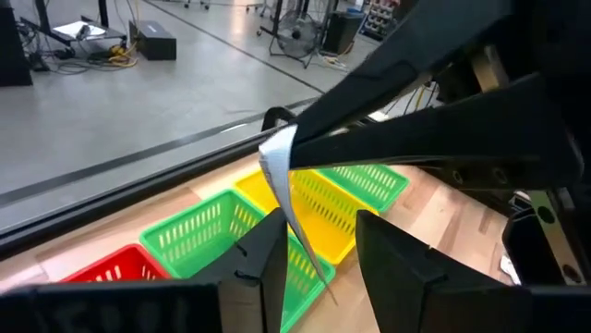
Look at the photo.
Is the gap between the camera and the spot at pixel column 197, row 27 smaller than 70 inches?
No
Could you estimate how far the spot at pixel column 143, row 275 is from the camera, in inches? Roughly is fine. Write numbers in words.
Ten inches
What is the distance between the camera and the spot at pixel column 518, row 265, in inches? Roughly is fine. Write numbers in words.
Five inches
Depth reading at the spot at pixel column 98, row 179, in inches? Roughly is fine. Write numbers in words.
Sixty inches
If you measured from the camera, would the spot at pixel column 293, row 281 or the spot at pixel column 459, row 141 be closer?
The spot at pixel column 459, row 141
For this image, determine the depth of the spot at pixel column 391, row 263. (Unit: inches) Roughly is fine. Write numbers in words.
Three inches
